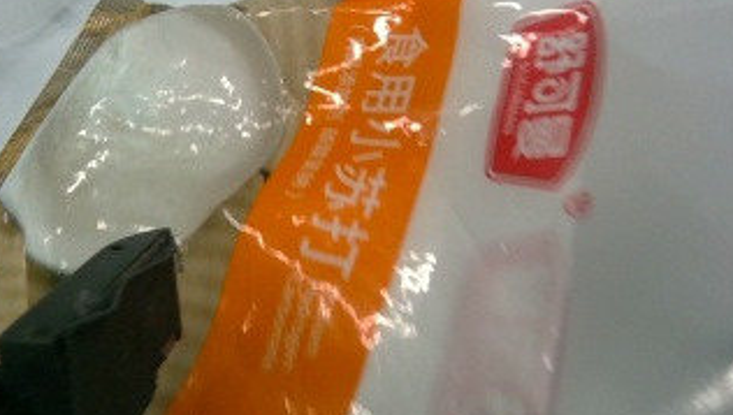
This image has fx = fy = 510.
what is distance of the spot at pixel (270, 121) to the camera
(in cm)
17.1 centimeters
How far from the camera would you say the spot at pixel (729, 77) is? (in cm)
15.5 centimeters
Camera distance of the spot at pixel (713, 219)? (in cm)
11.8 centimeters
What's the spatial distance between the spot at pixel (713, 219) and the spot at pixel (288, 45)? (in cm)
14.1 centimeters
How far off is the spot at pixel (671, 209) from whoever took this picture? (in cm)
12.3 centimeters
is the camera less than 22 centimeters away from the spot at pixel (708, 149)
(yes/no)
Yes
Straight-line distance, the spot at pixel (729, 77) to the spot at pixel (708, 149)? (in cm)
3.7 centimeters
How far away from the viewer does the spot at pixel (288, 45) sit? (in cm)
18.5 centimeters
